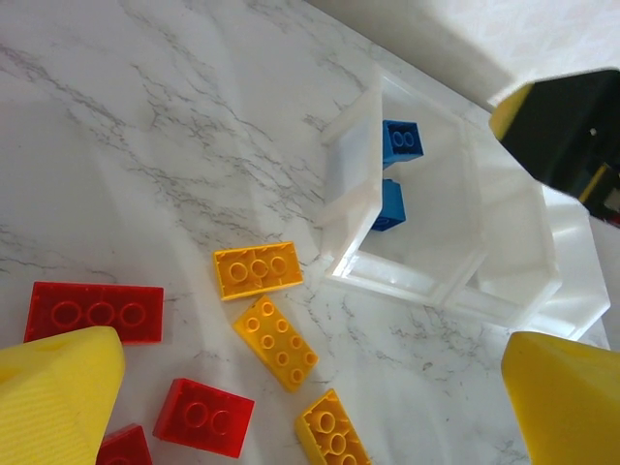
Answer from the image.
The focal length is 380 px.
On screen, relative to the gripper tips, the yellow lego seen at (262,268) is higher.
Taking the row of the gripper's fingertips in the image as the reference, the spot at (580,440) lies below it.
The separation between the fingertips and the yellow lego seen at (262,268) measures 17.6 cm.
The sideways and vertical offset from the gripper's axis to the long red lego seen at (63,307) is 13.0 cm left and 5.8 cm down.
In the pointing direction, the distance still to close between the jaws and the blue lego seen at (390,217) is 23.5 cm.
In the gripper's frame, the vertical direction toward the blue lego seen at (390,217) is down.
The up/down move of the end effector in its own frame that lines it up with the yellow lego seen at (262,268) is 8.3 cm down.
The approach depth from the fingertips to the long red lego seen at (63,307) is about 7.9 cm.
